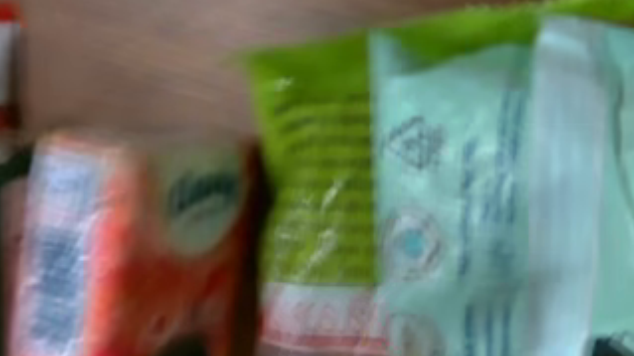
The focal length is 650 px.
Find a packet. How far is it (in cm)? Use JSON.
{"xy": [138, 201], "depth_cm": 13.2}
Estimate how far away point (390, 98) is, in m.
0.115
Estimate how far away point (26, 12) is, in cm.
20.0
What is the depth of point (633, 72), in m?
0.111
